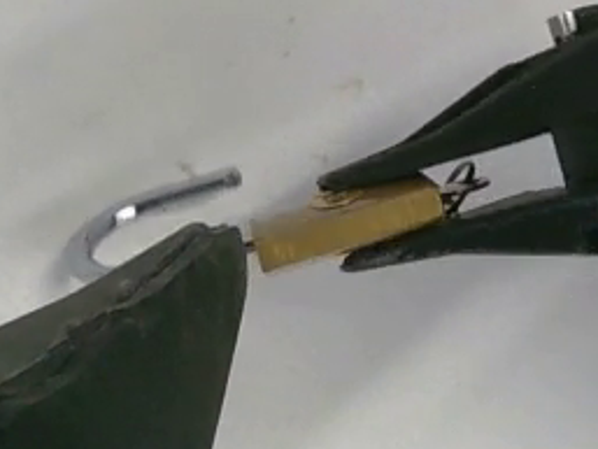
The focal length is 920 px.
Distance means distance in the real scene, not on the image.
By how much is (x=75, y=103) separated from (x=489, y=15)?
0.695 feet

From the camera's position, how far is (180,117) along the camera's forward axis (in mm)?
359

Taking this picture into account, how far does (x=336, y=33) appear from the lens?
401 millimetres

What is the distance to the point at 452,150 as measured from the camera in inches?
9.61

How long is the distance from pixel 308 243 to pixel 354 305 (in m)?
0.132

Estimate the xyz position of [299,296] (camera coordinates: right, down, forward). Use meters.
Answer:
(0.001, 0.027, 0.361)

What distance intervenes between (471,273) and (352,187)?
15.4 centimetres

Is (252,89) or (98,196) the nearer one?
(98,196)

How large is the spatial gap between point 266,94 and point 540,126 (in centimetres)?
16.9

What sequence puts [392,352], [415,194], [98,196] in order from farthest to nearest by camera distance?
[392,352] > [98,196] > [415,194]

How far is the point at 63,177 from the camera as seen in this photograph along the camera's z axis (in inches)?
13.17

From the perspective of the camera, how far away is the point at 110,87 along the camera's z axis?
350 mm

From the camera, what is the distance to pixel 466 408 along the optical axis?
1.245 feet

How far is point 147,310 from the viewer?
113 mm

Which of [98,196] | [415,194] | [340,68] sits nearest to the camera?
[415,194]

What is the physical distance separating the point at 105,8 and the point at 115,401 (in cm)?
27.7

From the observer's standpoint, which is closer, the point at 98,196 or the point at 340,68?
the point at 98,196

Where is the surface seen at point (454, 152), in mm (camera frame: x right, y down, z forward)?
(42, -19, 244)

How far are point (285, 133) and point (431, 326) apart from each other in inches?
3.95

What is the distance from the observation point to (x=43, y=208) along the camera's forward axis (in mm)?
329

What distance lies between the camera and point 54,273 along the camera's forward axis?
12.78 inches

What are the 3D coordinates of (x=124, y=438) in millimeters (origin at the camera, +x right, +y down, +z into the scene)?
(-19, 23, 108)
